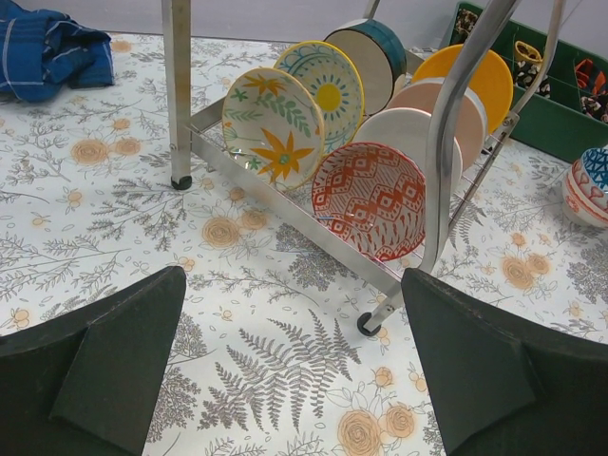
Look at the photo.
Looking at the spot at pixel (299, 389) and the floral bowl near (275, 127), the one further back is the floral bowl near (275, 127).
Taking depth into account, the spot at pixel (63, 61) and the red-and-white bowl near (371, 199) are 40 cm apart.
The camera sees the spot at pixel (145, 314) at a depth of 11 cm.
